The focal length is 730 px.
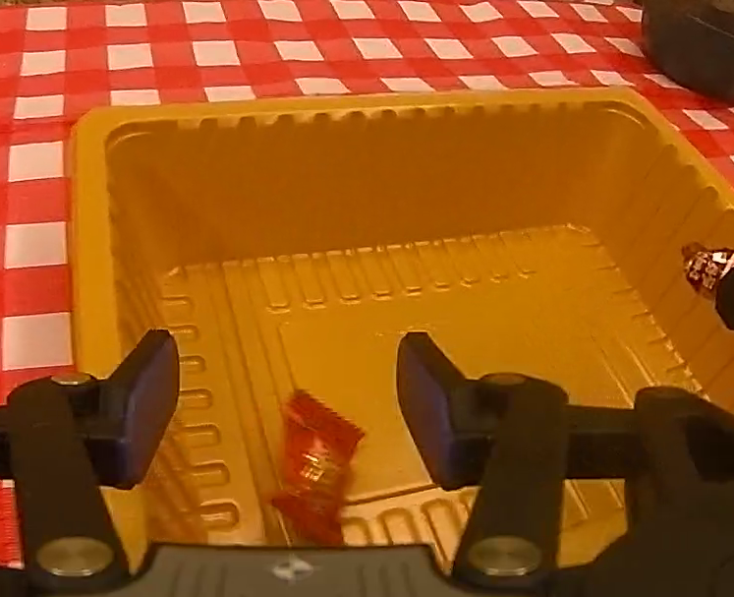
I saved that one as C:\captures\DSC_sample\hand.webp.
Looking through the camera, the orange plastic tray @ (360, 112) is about 0.29 m away.
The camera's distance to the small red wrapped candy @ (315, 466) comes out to 0.25 m.
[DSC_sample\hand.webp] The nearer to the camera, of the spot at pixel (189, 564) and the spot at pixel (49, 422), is the spot at pixel (189, 564).
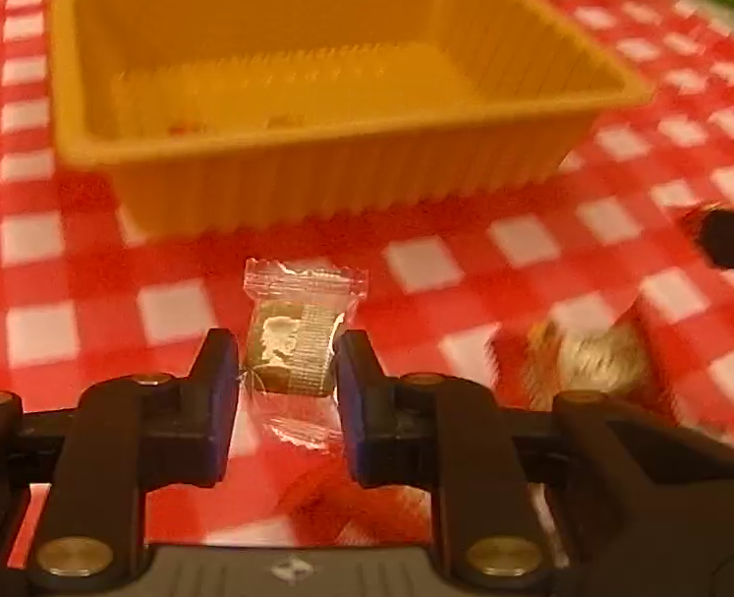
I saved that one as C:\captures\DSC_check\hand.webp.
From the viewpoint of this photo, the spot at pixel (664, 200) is 0.38 m away.
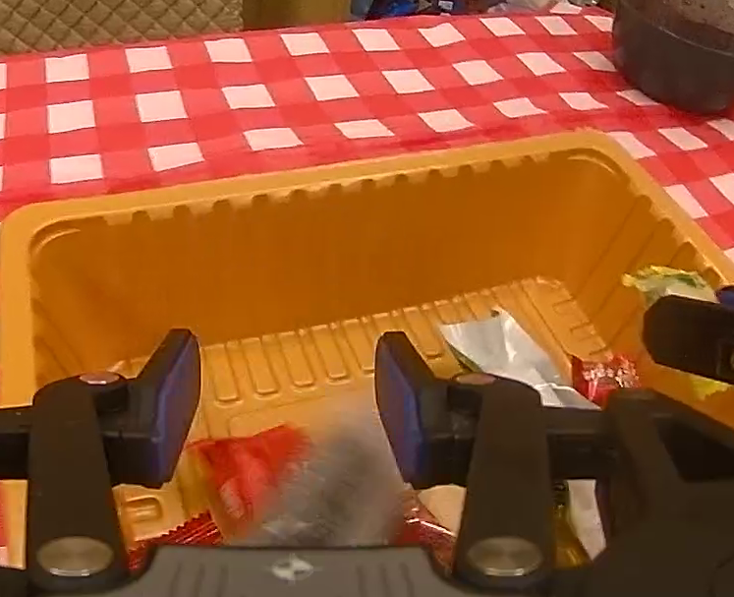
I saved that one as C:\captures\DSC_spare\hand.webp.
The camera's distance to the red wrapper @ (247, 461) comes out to 0.23 m.
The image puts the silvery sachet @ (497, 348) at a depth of 0.28 m.
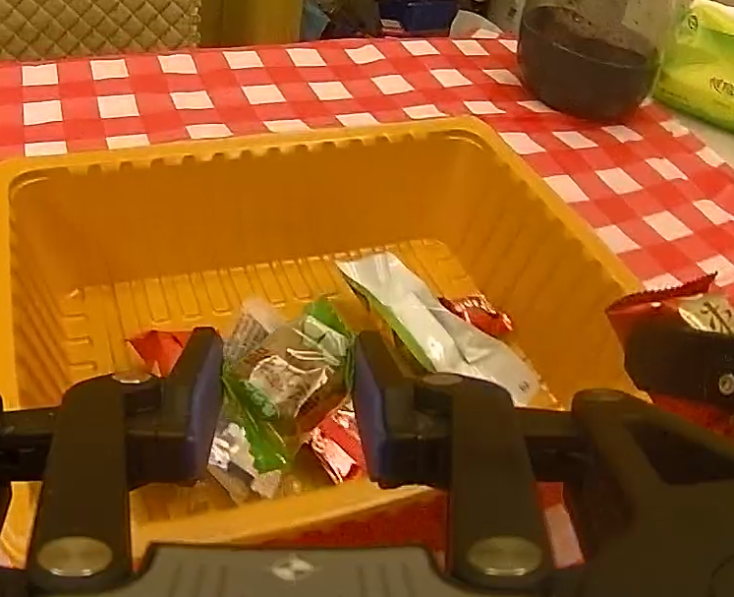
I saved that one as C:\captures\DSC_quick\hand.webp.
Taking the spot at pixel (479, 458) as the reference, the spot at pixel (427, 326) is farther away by 0.25 m.
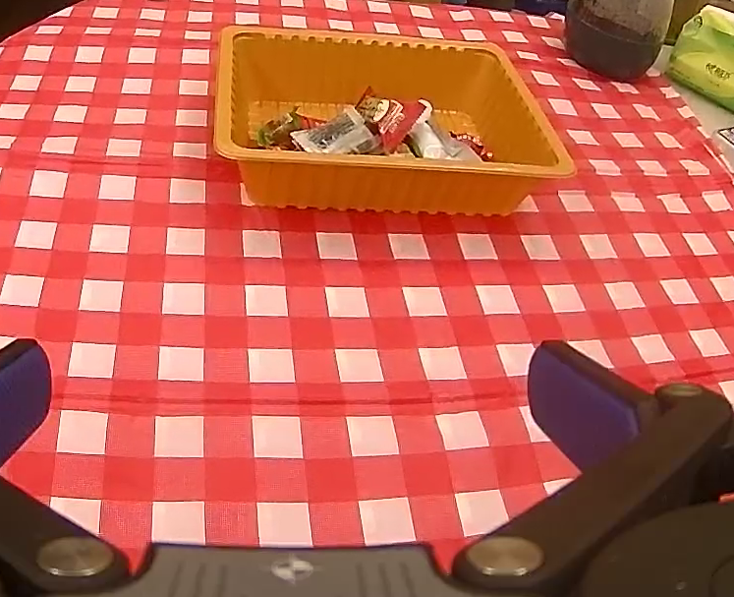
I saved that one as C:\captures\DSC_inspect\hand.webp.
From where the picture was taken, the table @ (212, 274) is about 0.49 m away.
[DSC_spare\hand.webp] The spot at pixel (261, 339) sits 0.30 m from the camera.
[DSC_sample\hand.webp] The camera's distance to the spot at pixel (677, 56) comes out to 0.49 m.
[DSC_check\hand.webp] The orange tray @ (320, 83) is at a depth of 0.42 m.
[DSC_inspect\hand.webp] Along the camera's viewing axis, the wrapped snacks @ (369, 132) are 0.60 m out.
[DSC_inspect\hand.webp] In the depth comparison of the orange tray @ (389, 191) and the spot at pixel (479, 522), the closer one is the spot at pixel (479, 522).
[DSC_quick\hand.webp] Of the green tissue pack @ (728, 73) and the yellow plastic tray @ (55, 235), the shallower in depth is the yellow plastic tray.
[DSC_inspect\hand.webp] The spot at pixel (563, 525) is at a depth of 0.07 m.
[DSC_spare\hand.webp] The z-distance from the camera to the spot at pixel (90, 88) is 0.42 m.
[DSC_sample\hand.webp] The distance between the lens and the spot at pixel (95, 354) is 0.19 m.
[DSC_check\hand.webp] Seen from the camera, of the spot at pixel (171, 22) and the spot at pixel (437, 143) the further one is the spot at pixel (171, 22).
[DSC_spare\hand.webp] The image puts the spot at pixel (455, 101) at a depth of 0.46 m.
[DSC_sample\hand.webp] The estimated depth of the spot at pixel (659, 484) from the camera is 0.08 m.
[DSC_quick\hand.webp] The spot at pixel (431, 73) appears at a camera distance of 0.59 m.
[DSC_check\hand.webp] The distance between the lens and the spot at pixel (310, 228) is 0.33 m.
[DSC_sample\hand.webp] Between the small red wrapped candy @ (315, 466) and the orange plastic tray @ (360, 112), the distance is 0.14 m.
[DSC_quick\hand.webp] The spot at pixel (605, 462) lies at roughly 0.08 m from the camera.
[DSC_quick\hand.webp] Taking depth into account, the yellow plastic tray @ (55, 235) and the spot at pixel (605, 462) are 0.30 m apart.
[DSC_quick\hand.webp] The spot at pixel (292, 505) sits 0.21 m from the camera.
